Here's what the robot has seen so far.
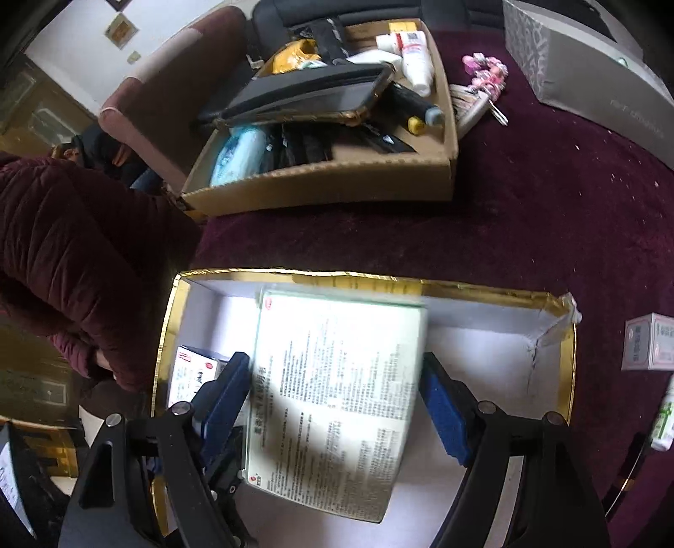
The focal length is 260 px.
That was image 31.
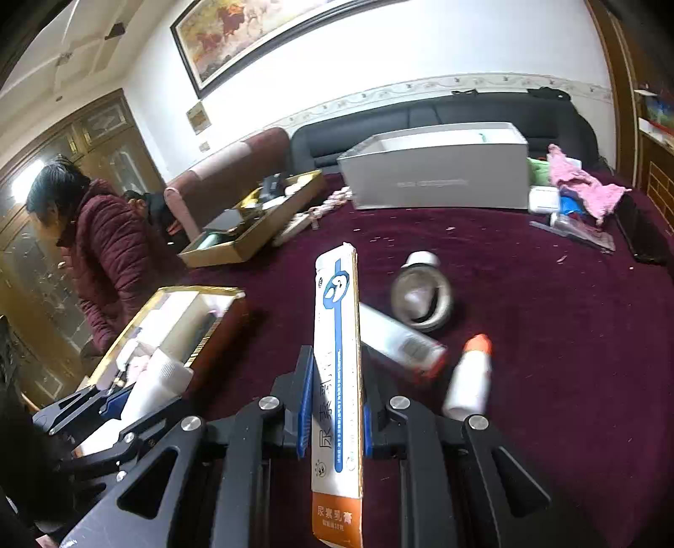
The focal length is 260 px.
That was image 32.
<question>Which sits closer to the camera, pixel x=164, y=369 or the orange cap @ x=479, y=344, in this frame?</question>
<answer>Pixel x=164, y=369.</answer>
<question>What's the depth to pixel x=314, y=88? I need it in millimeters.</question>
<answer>About 1386 millimetres.</answer>
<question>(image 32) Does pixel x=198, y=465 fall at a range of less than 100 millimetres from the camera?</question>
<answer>Yes.</answer>
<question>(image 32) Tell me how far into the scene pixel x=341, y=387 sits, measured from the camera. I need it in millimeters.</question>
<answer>About 90 millimetres.</answer>
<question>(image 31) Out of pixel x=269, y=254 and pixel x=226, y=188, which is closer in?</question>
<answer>Pixel x=226, y=188.</answer>
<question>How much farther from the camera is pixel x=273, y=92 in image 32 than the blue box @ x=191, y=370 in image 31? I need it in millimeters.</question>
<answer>1383 millimetres.</answer>
